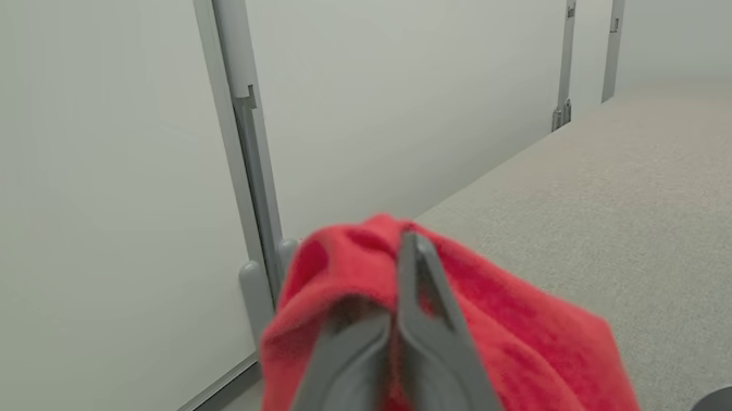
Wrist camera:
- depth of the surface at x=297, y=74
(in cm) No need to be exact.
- 81 cm
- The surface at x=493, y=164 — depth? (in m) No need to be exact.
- 1.33 m
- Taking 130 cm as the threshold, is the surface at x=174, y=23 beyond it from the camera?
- no
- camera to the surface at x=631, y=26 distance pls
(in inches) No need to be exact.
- 53 in
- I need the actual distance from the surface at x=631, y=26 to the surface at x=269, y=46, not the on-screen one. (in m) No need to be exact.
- 1.03 m
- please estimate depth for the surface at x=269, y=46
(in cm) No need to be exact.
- 77 cm
